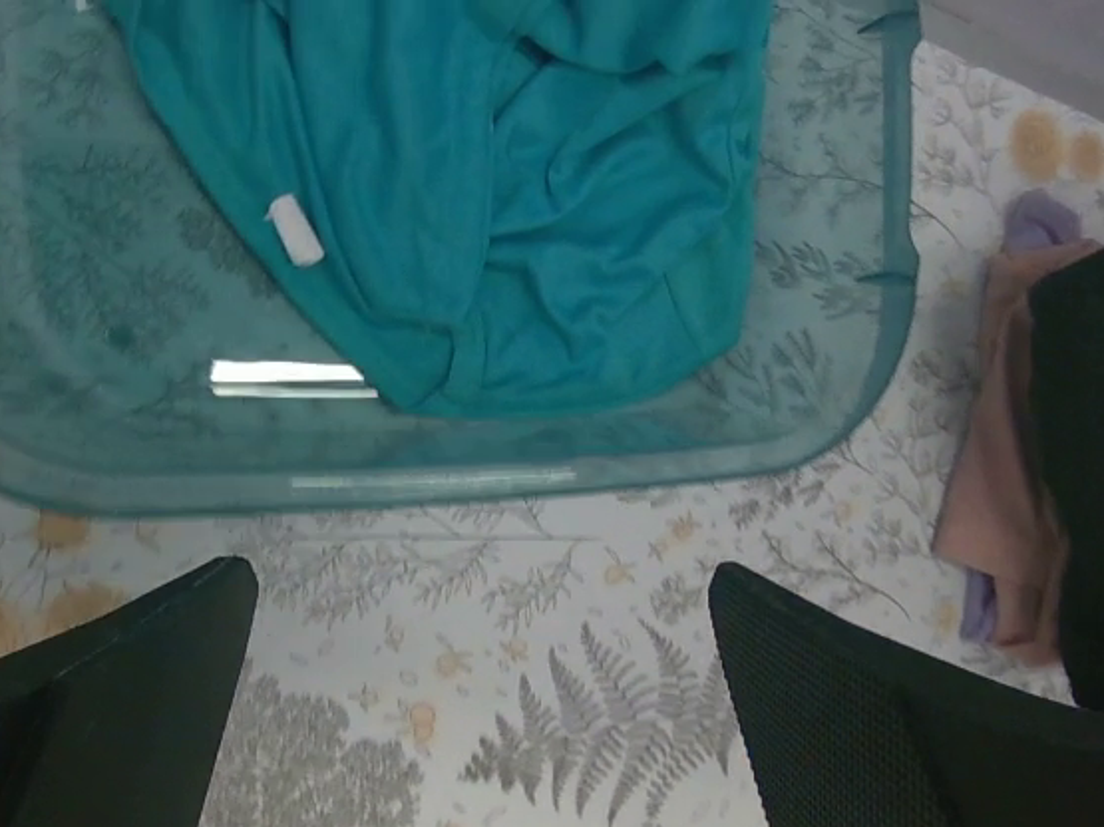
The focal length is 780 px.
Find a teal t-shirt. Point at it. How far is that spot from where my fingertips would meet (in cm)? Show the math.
Where the fingertips would meet: pixel (476, 578), depth ≈ 14.9 cm
Teal t-shirt: pixel (520, 177), depth ≈ 32.3 cm
Forward = object depth - fingertip depth = 32.3 - 14.9 = 17.4 cm
Right of the fingertips ≈ 1.7 cm
Down from the fingertips ≈ -14.5 cm
Total distance = √(forward² + right² + down²) = √(17.4² + 1.7² + (-14.5)²) = 22.7 cm
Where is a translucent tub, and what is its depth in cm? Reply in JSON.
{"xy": [76, 338], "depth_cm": 29.2}
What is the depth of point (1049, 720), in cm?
7.4
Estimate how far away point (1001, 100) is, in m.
0.423
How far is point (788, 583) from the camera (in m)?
0.395
